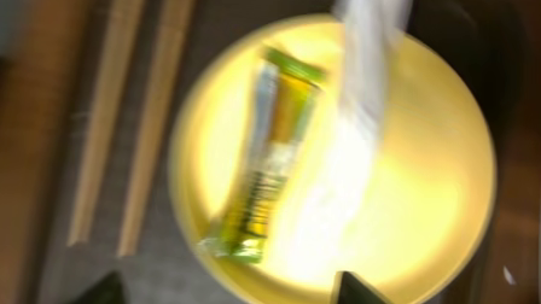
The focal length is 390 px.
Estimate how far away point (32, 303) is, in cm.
30.1
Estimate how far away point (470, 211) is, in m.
0.215
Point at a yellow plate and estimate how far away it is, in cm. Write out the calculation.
Pixel: (411, 238)
Endpoints: (175, 131), (488, 216)
Size in the image = √((488 - 175)² + (216 - 131)²) = 324 px
Actual size ≈ 18.9 cm
Distance = focal length · actual size / size in the image = 390 · 18.9 / 324 = 22.7 cm
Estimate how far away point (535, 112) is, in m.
0.225
